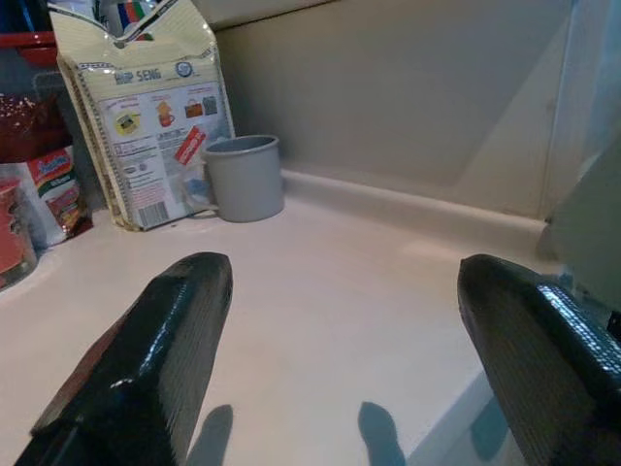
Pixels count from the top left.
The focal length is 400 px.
> How far from the spot at (x=20, y=93) is the spot at (x=76, y=216)? Measure in cm.
14.3 cm
> How far away from the viewer does the spot at (x=339, y=174) sit? Measure in cm.
42.8 cm
> Guess how far the spot at (x=587, y=32) is from the lens. Measure in cm.
23.3 cm
